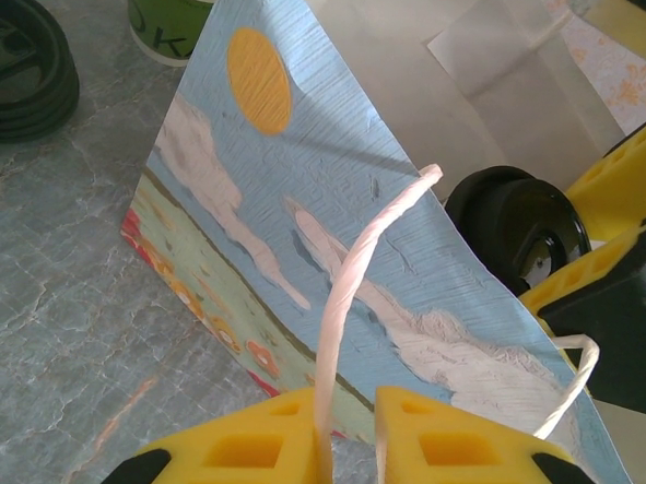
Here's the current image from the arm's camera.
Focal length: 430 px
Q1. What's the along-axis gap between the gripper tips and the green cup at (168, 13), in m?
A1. 0.279

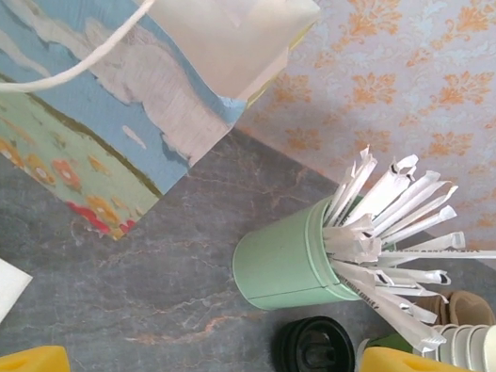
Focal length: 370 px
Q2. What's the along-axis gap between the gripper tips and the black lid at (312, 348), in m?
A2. 0.263

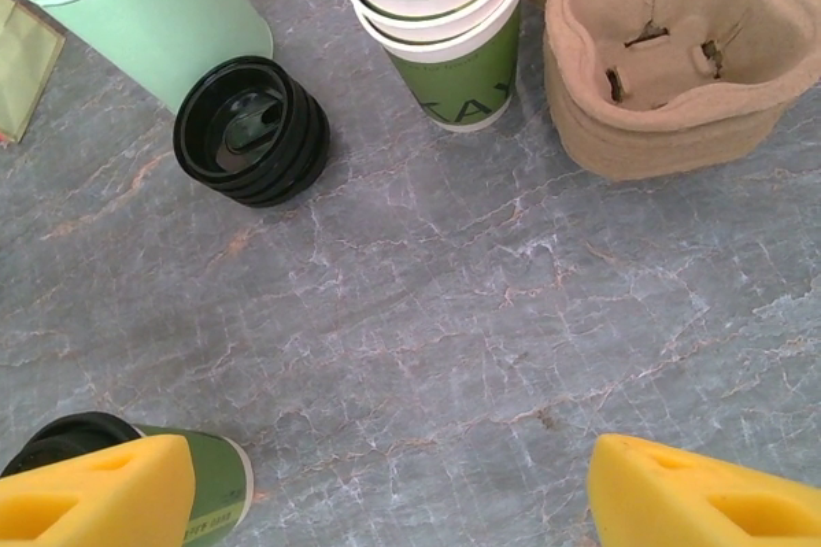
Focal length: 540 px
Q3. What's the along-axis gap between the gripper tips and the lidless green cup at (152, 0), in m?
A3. 0.280

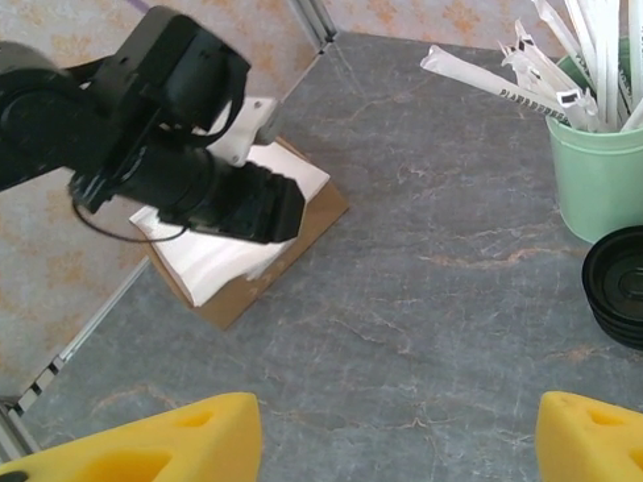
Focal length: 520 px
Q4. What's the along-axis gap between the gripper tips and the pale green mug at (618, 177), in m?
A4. 0.302

